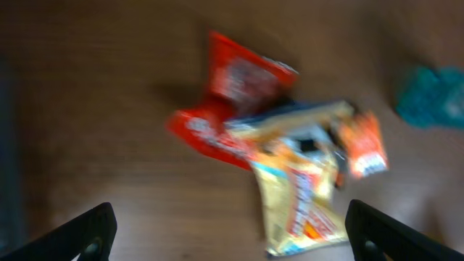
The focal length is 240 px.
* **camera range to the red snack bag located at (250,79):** 30 centimetres
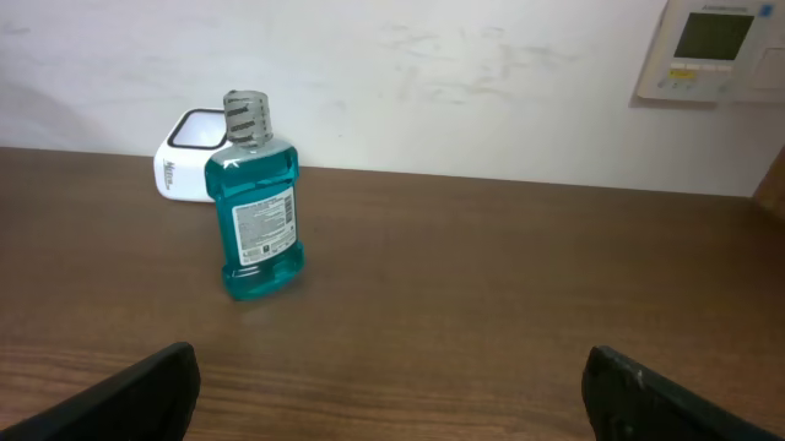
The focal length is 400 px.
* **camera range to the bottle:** 30 centimetres
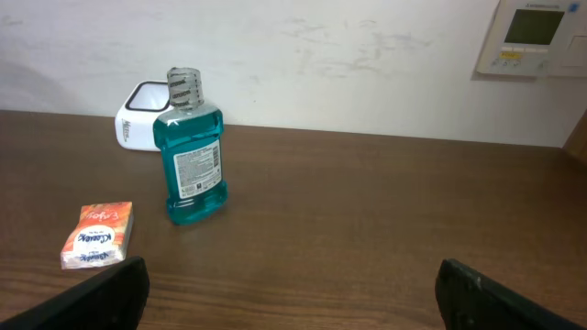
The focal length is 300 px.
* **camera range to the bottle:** 30 centimetres
